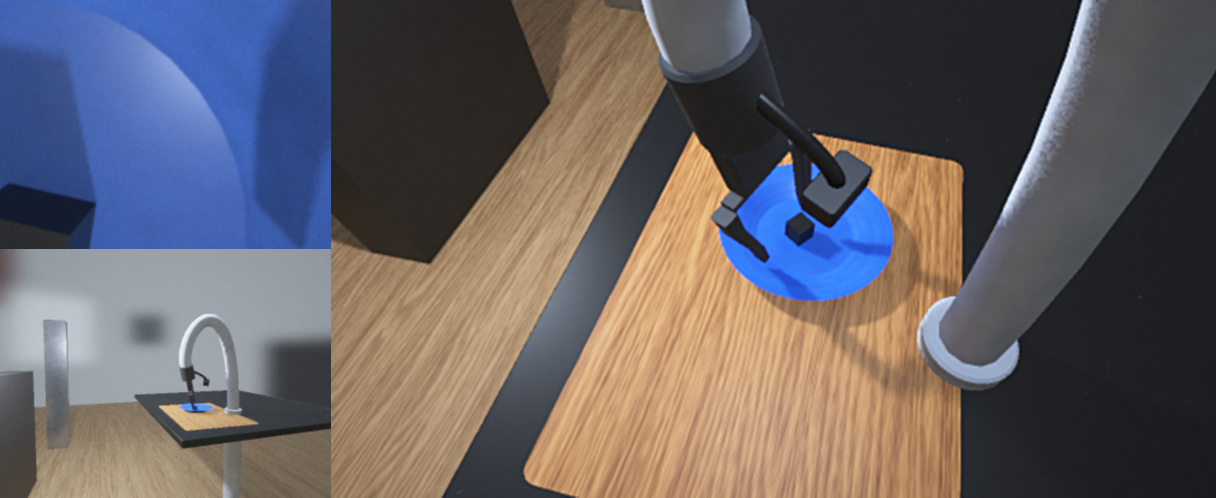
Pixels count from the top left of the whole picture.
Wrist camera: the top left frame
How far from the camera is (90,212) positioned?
0.497 feet

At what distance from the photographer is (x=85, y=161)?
155mm

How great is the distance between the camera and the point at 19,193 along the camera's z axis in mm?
153

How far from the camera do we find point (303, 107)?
137 mm

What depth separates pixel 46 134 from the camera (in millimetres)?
155
